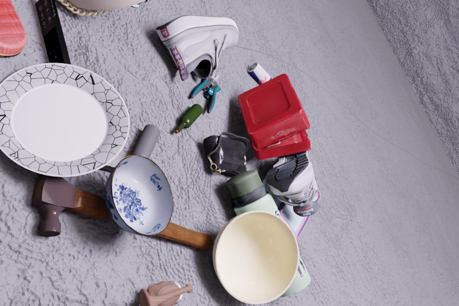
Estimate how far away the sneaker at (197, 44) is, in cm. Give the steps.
Edges: (155, 31), (239, 31)
Physical span across the line of sight ≈ 18.1 cm
Span in the image = 239 − 155 = 84 px
Focal length ≈ 480 px
Distance from the camera = focal length × physical span ÷ span in the image = 480 × 18.1 ÷ 84 = 103.4 cm
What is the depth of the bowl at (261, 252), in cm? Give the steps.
Edges: (255, 210), (255, 304)
Physical span across the line of sight ≈ 16.1 cm
Span in the image = 304 − 210 = 94 px
Distance from the camera = focal length × physical span ÷ span in the image = 480 × 16.1 ÷ 94 = 82.2 cm
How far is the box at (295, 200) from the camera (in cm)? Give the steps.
Edges: (305, 152), (296, 237)
Physical span across the line of sight ≈ 19.3 cm
Span in the image = √((305 − 296)² + (237 − 152)²) = 85 px
Distance from the camera = focal length × physical span ÷ span in the image = 480 × 19.3 ÷ 85 = 109.0 cm
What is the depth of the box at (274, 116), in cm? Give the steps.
Edges: (263, 83), (288, 155)
Physical span across the line of sight ≈ 16.3 cm
Span in the image = √((288 − 263)² + (155 − 83)²) = 76 px
Distance from the camera = focal length × physical span ÷ span in the image = 480 × 16.3 ÷ 76 = 102.9 cm
